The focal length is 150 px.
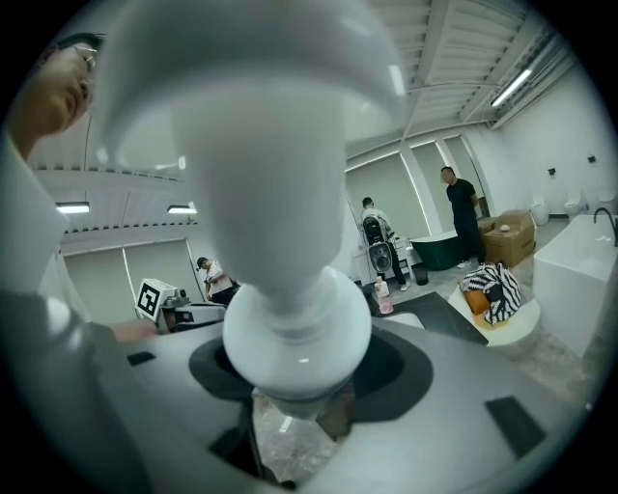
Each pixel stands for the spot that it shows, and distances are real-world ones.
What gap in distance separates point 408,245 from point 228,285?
368.9 cm

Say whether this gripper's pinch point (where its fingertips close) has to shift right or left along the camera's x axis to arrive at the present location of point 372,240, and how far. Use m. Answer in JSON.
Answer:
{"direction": "right", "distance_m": 0.987}

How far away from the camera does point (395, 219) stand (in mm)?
2831

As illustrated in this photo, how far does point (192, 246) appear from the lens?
11.492 feet

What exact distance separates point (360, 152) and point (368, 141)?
30.5cm

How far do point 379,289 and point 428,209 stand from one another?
293.0 cm

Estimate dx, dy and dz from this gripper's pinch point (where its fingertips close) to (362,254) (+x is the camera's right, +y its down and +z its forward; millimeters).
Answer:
(1001, 115, 2461)

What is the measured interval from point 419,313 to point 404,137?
329.0 centimetres

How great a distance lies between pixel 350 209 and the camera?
120.18 inches

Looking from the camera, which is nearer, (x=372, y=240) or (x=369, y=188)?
(x=372, y=240)

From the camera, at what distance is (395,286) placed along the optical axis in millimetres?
2340

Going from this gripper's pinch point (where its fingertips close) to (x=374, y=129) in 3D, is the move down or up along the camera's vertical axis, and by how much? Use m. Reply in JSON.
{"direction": "up", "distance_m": 2.207}

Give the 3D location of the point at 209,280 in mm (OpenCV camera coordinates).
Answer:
(-1840, 656, 2376)

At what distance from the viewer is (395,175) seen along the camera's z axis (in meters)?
2.713

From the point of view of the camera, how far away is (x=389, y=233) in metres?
2.136

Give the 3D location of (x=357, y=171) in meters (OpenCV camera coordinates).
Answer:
(1.103, -1.643, 2.953)

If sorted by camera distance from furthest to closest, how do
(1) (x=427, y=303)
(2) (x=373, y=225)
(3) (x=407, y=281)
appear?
1. (3) (x=407, y=281)
2. (2) (x=373, y=225)
3. (1) (x=427, y=303)

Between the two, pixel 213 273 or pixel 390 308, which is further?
pixel 213 273

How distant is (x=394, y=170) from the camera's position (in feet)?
8.864

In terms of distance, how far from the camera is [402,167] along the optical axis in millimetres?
2639

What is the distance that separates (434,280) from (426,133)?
3.131m

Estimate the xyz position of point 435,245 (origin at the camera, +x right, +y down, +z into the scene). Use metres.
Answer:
(2.124, 0.008, 1.994)

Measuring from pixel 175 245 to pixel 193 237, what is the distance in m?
0.567

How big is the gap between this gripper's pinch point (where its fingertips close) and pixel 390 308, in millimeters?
796

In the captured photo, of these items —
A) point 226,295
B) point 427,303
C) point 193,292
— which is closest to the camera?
point 427,303

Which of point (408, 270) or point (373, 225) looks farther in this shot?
point (408, 270)

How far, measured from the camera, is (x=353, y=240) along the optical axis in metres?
3.067
